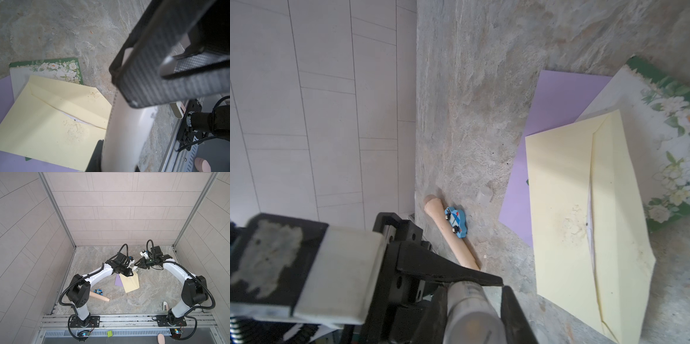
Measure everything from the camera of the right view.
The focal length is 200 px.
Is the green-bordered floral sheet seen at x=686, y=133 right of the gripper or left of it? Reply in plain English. The answer is right.
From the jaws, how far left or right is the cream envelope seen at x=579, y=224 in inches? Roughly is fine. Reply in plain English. 5 in to the right, roughly.
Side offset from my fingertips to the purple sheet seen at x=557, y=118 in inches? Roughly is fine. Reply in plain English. 4 in to the right or so.
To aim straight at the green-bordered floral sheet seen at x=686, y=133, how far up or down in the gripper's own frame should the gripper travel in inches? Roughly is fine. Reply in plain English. Estimate: 2 in up.
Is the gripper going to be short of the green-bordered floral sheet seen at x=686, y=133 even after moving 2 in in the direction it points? Yes.
